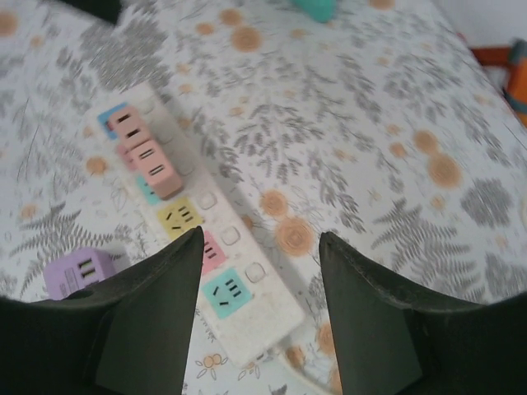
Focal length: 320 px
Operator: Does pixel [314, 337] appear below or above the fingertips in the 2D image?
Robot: below
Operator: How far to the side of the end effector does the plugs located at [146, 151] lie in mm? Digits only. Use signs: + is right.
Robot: -102
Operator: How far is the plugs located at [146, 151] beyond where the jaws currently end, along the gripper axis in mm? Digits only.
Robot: 129
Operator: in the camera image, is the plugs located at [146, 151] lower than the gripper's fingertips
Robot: no
